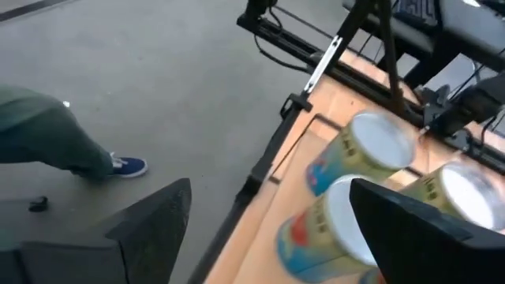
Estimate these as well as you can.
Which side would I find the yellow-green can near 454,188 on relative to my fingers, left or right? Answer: right
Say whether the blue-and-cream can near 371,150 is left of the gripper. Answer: no
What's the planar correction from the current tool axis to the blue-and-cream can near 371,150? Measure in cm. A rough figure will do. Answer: 9 cm right, 3 cm down
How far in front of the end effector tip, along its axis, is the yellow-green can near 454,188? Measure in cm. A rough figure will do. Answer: 10 cm
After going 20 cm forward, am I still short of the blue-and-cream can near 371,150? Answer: no
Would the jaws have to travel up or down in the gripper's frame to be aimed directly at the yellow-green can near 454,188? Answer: down
